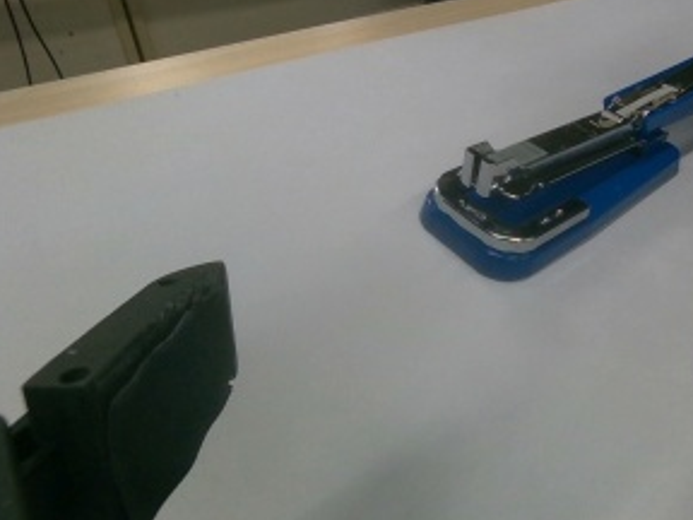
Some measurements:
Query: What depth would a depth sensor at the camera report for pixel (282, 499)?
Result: 14.3 centimetres
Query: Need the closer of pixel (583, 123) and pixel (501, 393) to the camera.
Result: pixel (501, 393)
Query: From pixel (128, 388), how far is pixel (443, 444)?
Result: 10.6 centimetres
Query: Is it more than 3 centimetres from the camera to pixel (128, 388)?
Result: yes
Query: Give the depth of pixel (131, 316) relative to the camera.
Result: 7.8 centimetres
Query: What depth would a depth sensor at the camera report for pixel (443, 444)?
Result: 15.0 centimetres
